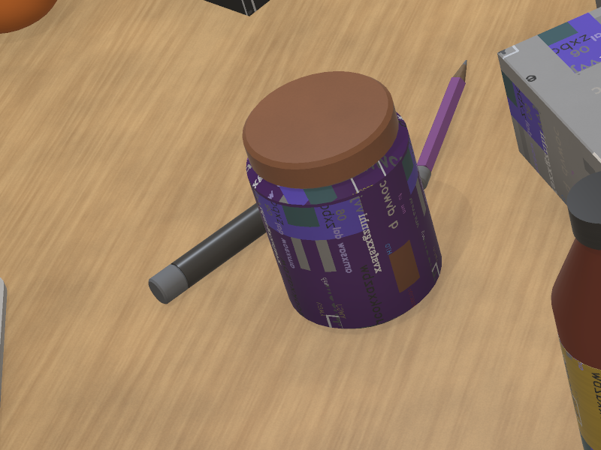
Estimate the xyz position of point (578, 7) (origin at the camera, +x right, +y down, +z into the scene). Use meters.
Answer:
(0.153, -0.121, 1.056)

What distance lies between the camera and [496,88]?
40.06 inches

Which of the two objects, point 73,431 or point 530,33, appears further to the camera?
point 530,33

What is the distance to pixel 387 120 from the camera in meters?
0.847

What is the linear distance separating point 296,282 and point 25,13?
34.6 cm

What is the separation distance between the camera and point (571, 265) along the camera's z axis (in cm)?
70.8

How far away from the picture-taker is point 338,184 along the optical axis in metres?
0.844

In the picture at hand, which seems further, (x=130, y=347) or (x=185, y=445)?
(x=130, y=347)

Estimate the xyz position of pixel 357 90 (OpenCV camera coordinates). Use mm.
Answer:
(26, -61, 868)

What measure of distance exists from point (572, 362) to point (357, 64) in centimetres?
37.6

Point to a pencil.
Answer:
[441,124]

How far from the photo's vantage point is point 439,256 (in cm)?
90.9

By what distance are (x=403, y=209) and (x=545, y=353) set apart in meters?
0.091

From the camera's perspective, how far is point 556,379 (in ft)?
2.770

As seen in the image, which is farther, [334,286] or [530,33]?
[530,33]

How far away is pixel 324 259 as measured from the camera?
2.844ft

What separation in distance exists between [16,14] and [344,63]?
21.4cm

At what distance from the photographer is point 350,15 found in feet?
3.628
